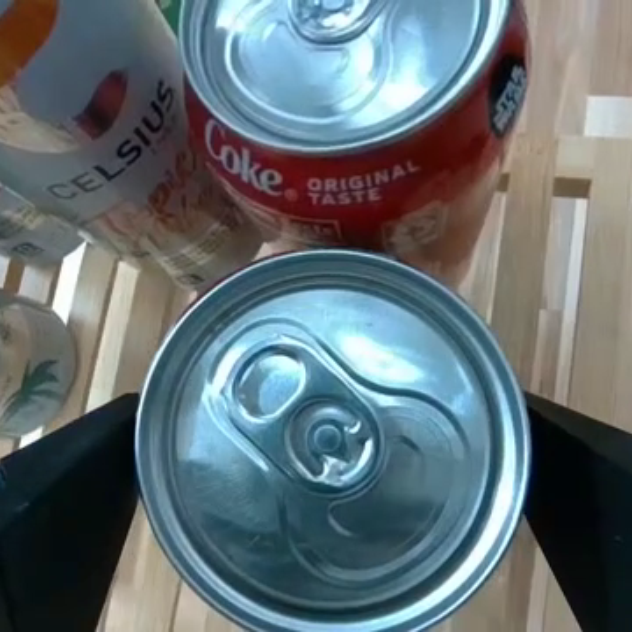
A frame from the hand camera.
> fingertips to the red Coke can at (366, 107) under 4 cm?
no
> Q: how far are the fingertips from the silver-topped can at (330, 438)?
2.8 cm
